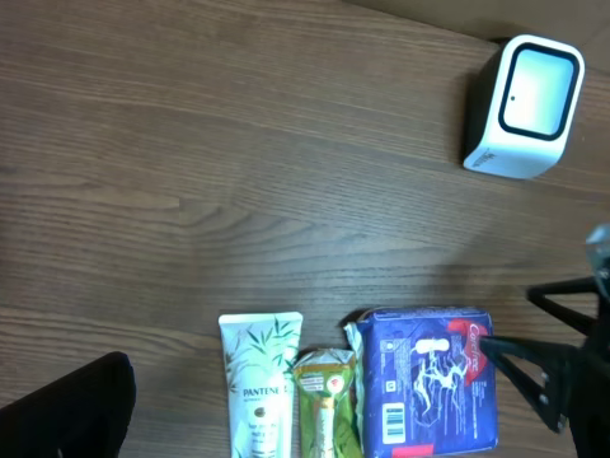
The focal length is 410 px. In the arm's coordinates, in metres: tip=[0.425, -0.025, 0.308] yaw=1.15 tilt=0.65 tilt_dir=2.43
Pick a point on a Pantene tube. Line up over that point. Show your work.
Pantene tube: at (261, 335)
Going straight down, the gripper lands at: (275, 316)
Gap right in the picture ≈ -0.013 m
Gap up in the picture ≈ -0.018 m
Picture right, in the arm's axes = (cos(yaw), sin(yaw)) = (cos(1.15), sin(1.15)) = (0.408, 0.913)
Picture up, in the arm's axes = (-sin(yaw), cos(yaw)) = (-0.913, 0.408)
Move = gap right × picture right + gap up × picture up = -0.013 × (0.408, 0.913) + (-0.018) × (-0.913, 0.408) = (0.011, -0.019) m
New position = tip + move = (0.425, -0.025) + (0.011, -0.019) = (0.436, -0.044) m
Length of the move = √(0.011² + (-0.019)²) = 0.022 m
Lined up to begin with (within 0.02 m)? 0.022 ≥ 0.02, so no
